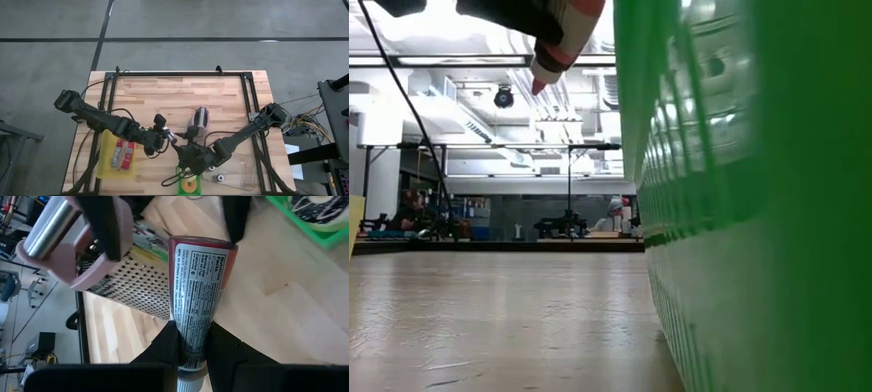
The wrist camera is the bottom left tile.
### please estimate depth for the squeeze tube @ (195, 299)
79 millimetres

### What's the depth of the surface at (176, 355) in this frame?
64 millimetres

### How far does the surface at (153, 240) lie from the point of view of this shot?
222 millimetres

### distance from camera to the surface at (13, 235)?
3710 millimetres

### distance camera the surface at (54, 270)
202 millimetres

